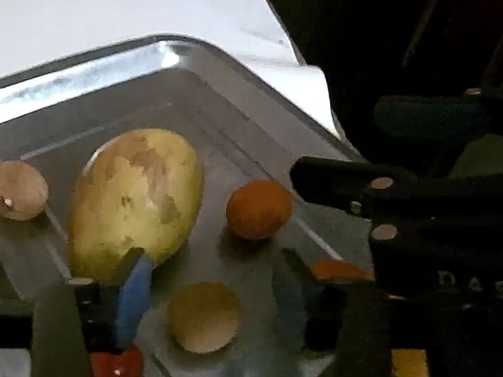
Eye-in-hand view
Check whether the width of the tan round fruit @ x=204, y=311 is under 0.07 m.
A: Yes B: No
-> A
Which has the lower depth value, the tan round fruit @ x=204, y=311 or the metal tray?
A: the tan round fruit B: the metal tray
-> A
Give me the direct distance from the tan round fruit @ x=204, y=311 to the metal tray @ x=47, y=117.
A: 0.072 m B: 0.153 m
-> B
